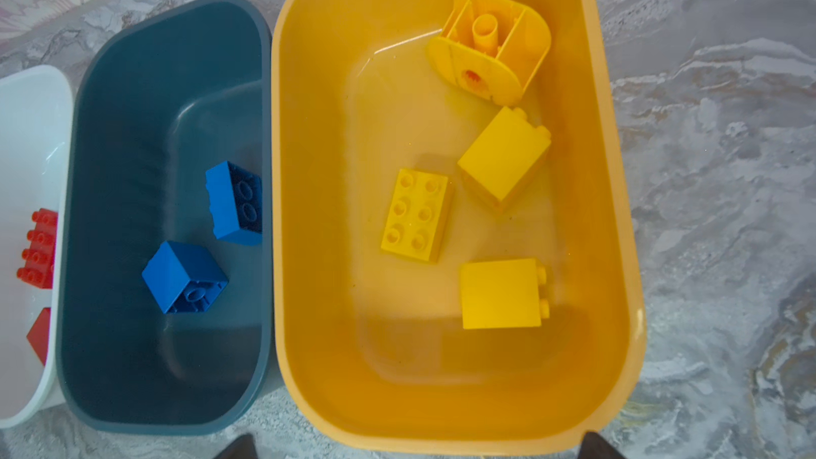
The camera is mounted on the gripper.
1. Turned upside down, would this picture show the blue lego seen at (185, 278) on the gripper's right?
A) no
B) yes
B) yes
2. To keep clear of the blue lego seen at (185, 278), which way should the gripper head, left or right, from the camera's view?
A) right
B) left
A) right
